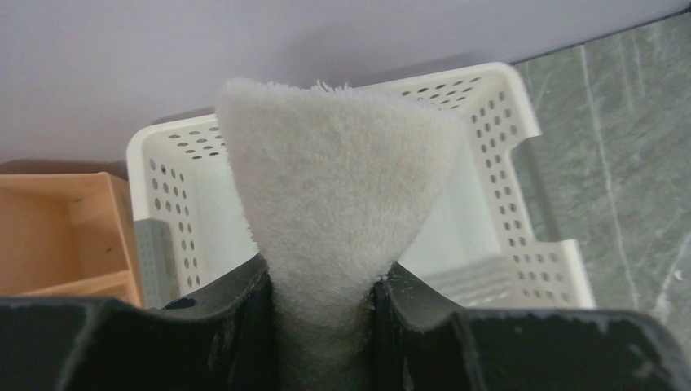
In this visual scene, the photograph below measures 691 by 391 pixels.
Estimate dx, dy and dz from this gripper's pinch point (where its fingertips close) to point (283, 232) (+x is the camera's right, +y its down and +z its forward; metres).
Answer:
(-0.009, -0.009, -0.060)

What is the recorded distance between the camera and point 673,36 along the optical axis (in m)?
0.382

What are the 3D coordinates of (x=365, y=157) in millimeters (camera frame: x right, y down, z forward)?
(5, -9, 83)

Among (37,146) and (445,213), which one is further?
(445,213)

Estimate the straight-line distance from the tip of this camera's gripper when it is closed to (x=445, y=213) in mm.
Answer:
206

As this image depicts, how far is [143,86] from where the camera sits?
0.220m

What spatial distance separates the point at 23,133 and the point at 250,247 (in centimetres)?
17.7

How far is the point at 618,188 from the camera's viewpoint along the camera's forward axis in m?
0.349

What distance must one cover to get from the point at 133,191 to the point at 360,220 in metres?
0.218

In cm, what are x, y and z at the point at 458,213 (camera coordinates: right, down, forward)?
(10.7, 1.5, 32.9)

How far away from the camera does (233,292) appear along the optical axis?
8.3 cm

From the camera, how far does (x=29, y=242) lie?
25.3 cm

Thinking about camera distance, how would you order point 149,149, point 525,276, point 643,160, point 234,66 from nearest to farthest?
point 234,66 < point 149,149 < point 525,276 < point 643,160

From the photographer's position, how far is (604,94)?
0.366 metres

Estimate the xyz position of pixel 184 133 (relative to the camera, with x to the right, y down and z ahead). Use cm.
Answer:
(-11.9, -4.8, 26.1)

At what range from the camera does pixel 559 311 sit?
0.034m

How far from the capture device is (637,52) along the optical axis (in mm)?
377

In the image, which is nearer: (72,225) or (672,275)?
(72,225)

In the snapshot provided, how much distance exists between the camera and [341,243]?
89mm

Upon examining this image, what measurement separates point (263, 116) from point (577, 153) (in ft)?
1.224

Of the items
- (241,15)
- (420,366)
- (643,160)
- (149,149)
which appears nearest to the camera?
(420,366)

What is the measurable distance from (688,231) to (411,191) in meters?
0.413

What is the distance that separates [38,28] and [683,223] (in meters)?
0.519

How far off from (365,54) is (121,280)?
25.9 centimetres

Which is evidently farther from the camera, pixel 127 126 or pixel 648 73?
pixel 648 73

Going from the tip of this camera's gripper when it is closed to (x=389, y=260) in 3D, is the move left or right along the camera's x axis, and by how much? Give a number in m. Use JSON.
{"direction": "right", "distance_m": 0.019}

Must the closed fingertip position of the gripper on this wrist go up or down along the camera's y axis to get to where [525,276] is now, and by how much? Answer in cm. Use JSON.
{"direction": "down", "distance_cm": 4.9}
